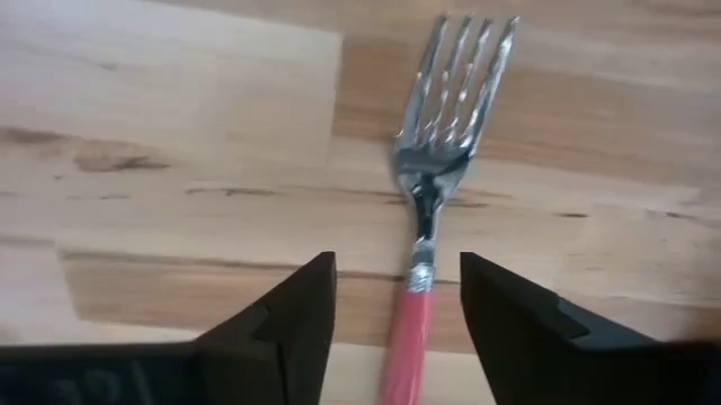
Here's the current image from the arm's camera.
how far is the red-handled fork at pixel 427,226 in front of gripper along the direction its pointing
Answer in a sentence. To be level with the red-handled fork at pixel 427,226, the gripper must still advance 29 mm.
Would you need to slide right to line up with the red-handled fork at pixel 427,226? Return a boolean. True
